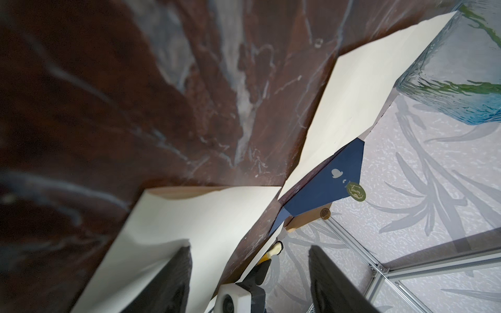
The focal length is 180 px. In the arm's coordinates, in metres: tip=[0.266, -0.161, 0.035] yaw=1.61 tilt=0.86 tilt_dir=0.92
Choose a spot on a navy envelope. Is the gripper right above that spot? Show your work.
Navy envelope: at (325, 184)
Going straight down, the gripper lands at: (221, 217)
Offset right in the image ≈ 0.155 m
Offset up in the image ≈ -0.136 m (measured in the arm's xy plane; from this camera angle, the point appears above the landing spot)
Image right, in the arm's axes = (cos(yaw), sin(yaw)) = (cos(1.61), sin(1.61)) = (-0.039, 0.999)
Image up, in the arm's axes = (-sin(yaw), cos(yaw)) = (-0.999, -0.039)
Move = offset right · image right + offset up · image up = 0.155 · (-0.039, 0.999) + (-0.136) · (-0.999, -0.039) = (0.130, 0.160) m
Goal = tip + move = (0.266, -0.161) + (0.130, 0.160) = (0.396, -0.001) m
Length of the move = √(0.130² + 0.160²) = 0.206 m
Lined up (within 0.02 m)? 0.206 ≥ 0.02, so no
